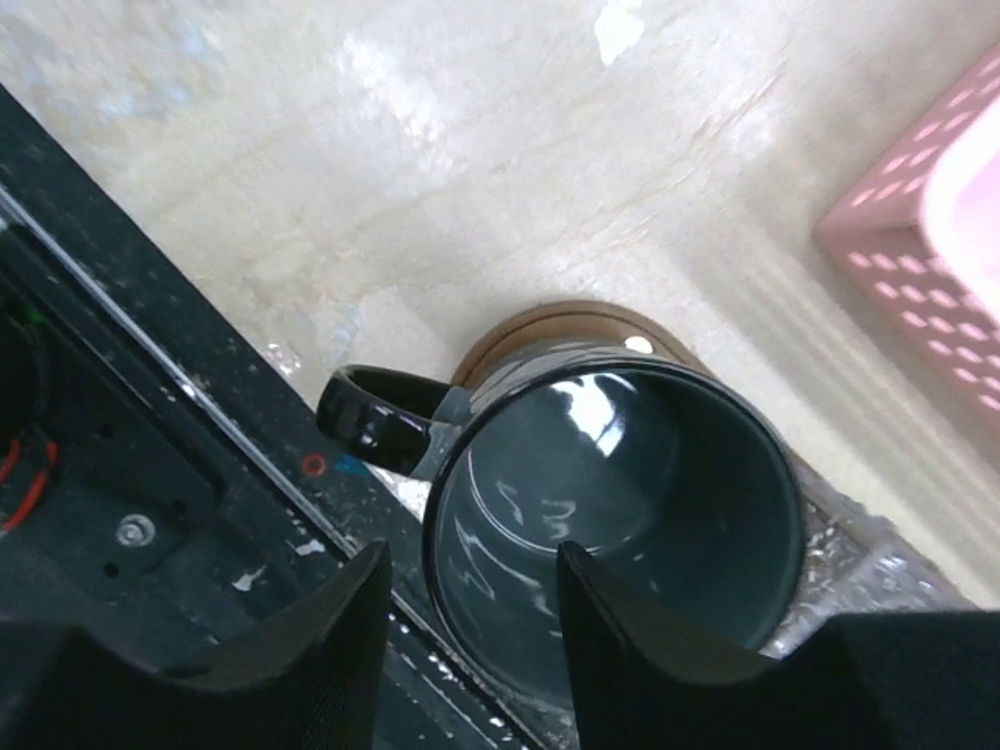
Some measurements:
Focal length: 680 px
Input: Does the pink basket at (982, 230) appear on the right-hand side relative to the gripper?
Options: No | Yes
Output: Yes
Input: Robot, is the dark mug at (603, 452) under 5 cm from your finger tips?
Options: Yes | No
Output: No
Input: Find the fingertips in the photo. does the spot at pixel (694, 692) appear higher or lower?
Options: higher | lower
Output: lower
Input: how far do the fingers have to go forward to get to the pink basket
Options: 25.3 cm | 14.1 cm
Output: 14.1 cm
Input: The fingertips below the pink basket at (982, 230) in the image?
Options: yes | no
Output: yes
